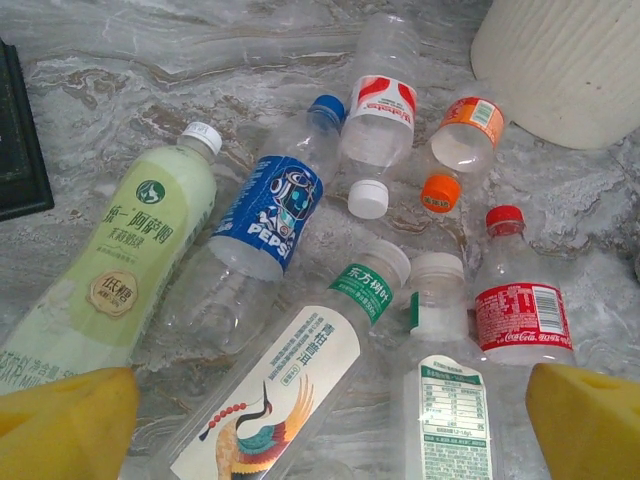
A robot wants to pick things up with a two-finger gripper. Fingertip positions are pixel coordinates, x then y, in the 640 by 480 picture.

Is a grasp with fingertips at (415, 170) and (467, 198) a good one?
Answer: No

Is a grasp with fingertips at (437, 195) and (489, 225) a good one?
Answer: No

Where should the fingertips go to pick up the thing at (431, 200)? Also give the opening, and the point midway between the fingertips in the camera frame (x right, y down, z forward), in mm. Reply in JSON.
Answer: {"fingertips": [[401, 195], [461, 207]], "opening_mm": 58, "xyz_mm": [96, -35, 353]}

